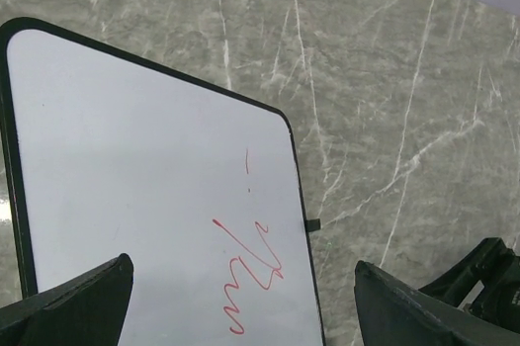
With respect to the fingers, the black side clip at (312,224) is located on the right.
Moving straight along its axis, the tool tip reaches the level of the black side clip at (312,224) after 188 millimetres.
